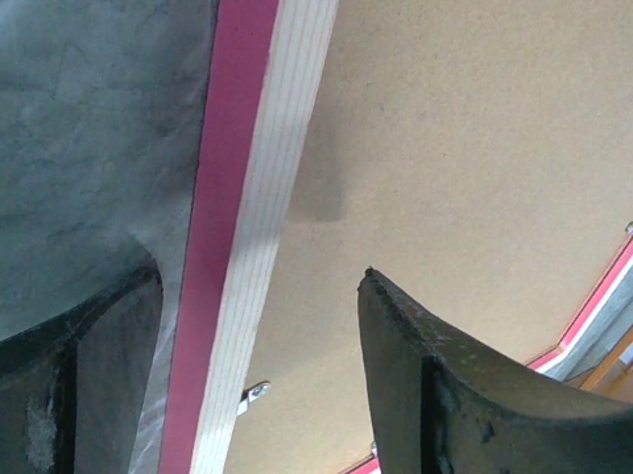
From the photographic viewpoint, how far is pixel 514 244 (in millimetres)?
261

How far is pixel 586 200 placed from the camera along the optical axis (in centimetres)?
28.4

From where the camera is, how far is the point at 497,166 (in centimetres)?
20.7

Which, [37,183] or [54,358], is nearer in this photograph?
[54,358]

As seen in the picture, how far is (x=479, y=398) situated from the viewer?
2.71 inches

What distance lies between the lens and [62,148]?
0.111 m

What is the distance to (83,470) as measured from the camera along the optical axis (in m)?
0.093

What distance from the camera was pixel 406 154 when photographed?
0.169 m

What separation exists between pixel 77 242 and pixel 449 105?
0.109 meters

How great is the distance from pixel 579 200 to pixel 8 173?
0.826 ft

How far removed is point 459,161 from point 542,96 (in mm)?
38

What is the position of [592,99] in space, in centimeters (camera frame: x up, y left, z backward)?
(5.2, -10.4, -21.9)

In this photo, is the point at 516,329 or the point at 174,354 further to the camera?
the point at 516,329

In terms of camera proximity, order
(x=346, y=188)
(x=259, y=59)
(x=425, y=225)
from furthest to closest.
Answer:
(x=425, y=225) → (x=346, y=188) → (x=259, y=59)

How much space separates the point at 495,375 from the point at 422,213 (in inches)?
4.64

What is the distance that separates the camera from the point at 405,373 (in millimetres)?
93

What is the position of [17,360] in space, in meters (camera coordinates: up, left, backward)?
(-0.018, 0.044, -0.081)

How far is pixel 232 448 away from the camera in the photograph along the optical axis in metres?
0.225

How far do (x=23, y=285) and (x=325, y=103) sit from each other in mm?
81

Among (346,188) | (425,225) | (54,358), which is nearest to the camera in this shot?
(54,358)

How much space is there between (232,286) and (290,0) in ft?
0.233

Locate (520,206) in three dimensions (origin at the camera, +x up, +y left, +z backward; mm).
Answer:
(13, -83, -239)

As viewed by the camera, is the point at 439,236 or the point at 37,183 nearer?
the point at 37,183
